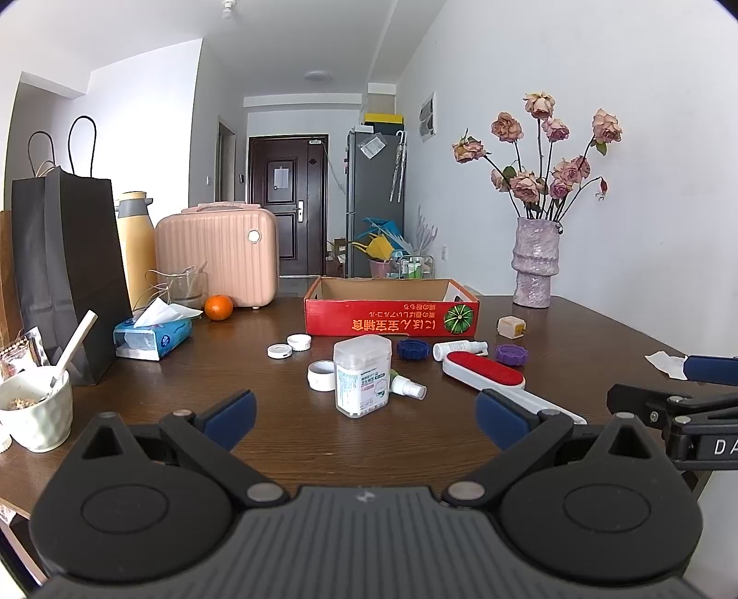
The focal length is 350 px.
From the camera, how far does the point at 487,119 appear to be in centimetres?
143.3

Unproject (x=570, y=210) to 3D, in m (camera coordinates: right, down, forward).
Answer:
(0.651, -0.311, 0.938)

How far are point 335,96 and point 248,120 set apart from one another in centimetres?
133.0

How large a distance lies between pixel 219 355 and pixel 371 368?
0.962 ft

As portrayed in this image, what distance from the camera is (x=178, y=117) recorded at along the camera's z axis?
234.1 centimetres

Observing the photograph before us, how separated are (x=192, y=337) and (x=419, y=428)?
46.9 centimetres

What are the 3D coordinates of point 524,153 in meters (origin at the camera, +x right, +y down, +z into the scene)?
(0.622, -0.609, 1.168)

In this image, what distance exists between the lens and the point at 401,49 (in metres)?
2.54

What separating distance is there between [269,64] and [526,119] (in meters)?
3.20

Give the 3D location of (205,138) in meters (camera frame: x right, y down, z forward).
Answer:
(-1.575, -1.636, 2.795)

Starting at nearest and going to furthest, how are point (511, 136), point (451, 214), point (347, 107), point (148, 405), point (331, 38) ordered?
point (148, 405) < point (511, 136) < point (451, 214) < point (331, 38) < point (347, 107)

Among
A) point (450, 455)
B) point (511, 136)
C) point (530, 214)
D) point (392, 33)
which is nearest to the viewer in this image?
point (450, 455)

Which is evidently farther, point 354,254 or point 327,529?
point 354,254

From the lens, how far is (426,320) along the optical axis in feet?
2.06

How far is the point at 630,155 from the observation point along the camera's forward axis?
0.64 metres

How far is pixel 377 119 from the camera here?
10.365 feet

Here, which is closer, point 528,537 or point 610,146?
point 528,537

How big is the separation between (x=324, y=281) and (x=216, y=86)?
3.32 meters

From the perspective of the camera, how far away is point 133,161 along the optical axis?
236.6 centimetres

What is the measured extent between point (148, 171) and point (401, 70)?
2.70m

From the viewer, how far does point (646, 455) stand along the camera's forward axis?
0.202 ft

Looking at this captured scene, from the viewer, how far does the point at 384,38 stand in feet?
7.69

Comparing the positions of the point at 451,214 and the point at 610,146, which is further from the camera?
the point at 451,214
